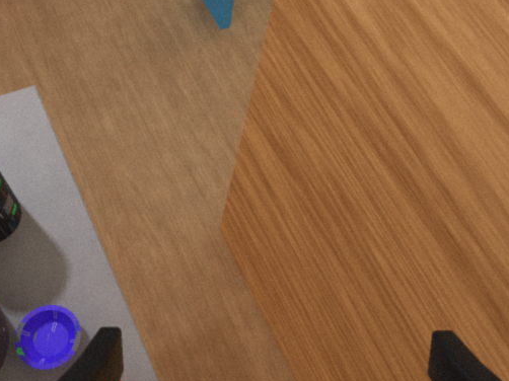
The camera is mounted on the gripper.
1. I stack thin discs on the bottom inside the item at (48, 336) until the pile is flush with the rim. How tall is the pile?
14 millimeters
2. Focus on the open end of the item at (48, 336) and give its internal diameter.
52 millimeters
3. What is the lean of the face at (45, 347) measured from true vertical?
90°
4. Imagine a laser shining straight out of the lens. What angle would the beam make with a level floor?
64°
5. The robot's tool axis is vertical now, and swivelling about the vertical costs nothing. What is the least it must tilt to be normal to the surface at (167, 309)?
0°
